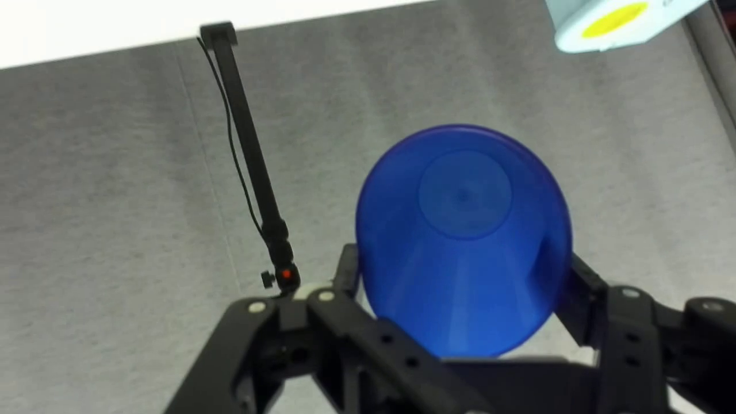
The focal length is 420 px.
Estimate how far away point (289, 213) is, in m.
0.997
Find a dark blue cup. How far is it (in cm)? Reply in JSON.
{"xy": [463, 242], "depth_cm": 15.2}
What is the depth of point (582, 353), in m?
1.035
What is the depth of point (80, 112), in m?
0.945
